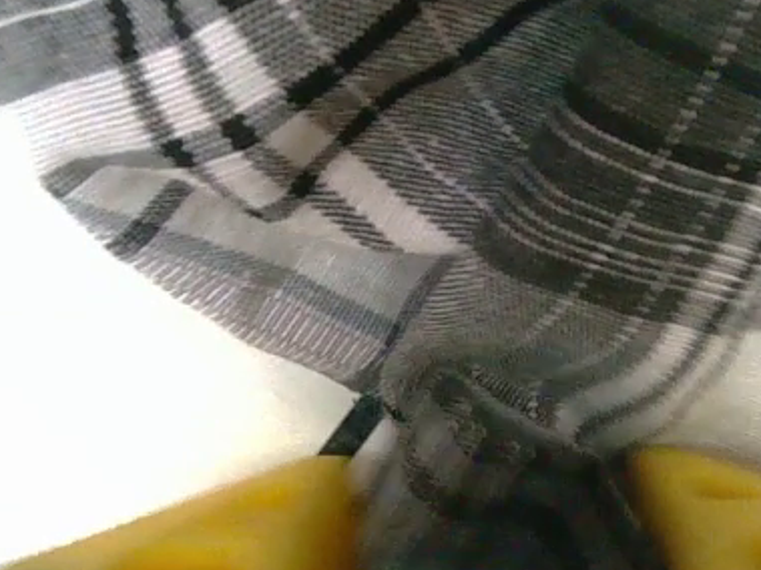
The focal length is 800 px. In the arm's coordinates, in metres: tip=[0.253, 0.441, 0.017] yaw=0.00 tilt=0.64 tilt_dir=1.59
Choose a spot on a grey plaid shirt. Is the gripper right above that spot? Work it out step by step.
Grey plaid shirt: pixel (709, 105)
Spot straight below the gripper: (488, 495)
Error right in the picture: about 0.023 m
Error up in the picture: about 0.040 m
Picture right, in the arm's axes = (cos(yaw), sin(yaw)) = (cos(0.00), sin(0.00)) = (1.000, 0.000)
Picture up, in the arm's axes = (-sin(yaw), cos(yaw)) = (0.000, 1.000)
Move = error right * picture right + error up * picture up = 0.023 * (1.000, 0.000) + 0.040 * (0.000, 1.000) = (0.023, 0.040) m
New position = tip + move = (0.253, 0.441) + (0.023, 0.040) = (0.276, 0.481) m
Length of the move = sqrt(0.023^2 + 0.040^2) = 0.046 m
Lined up (within 0.02 m)? 0.046 >= 0.02, so no
